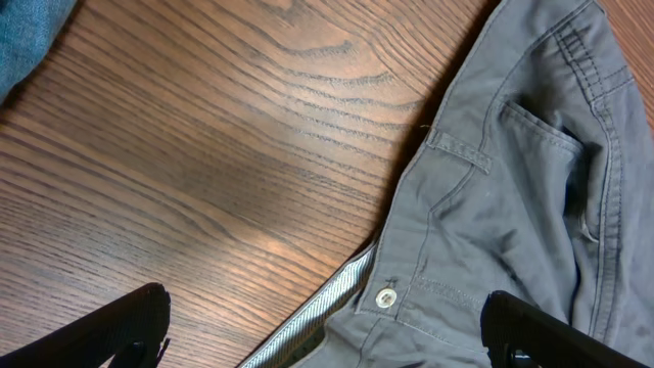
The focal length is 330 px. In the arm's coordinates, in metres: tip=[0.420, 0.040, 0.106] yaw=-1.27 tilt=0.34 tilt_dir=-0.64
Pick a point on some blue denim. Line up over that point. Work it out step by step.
Blue denim: at (33, 18)
Going straight down, the gripper lands at: (273, 194)
Offset right in the picture ~ -0.096 m
Offset up in the picture ~ 0.086 m
Picture right, in the arm's axes = (cos(yaw), sin(yaw)) = (cos(-1.27), sin(-1.27)) = (0.296, -0.955)
Picture up, in the arm's axes = (-sin(yaw), cos(yaw)) = (0.955, 0.296)
Move = offset right * picture right + offset up * picture up = -0.096 * (0.296, -0.955) + 0.086 * (0.955, 0.296) = (0.054, 0.117) m
Target = tip + move = (0.420, 0.040) + (0.054, 0.117) = (0.474, 0.157) m
Distance to move = sqrt(0.054**2 + 0.117**2) = 0.129 m
Lined up before the move (within 0.02 m)? 0.129 >= 0.02, so no
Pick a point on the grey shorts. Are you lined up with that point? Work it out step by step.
Grey shorts: at (521, 216)
Going straight down, the gripper lands at: (273, 194)
Offset right in the picture ~ 0.184 m
Offset up in the picture ~ -0.027 m
Picture right, in the arm's axes = (cos(yaw), sin(yaw)) = (cos(-1.27), sin(-1.27)) = (0.296, -0.955)
Picture up, in the arm's axes = (-sin(yaw), cos(yaw)) = (0.955, 0.296)
Move = offset right * picture right + offset up * picture up = 0.184 * (0.296, -0.955) + (-0.027) * (0.955, 0.296) = (0.029, -0.184) m
Target = tip + move = (0.420, 0.040) + (0.029, -0.184) = (0.449, -0.144) m
Distance to move = sqrt(0.029**2 + (-0.184)**2) = 0.186 m
Lined up (within 0.02 m)? 0.186 >= 0.02, so no
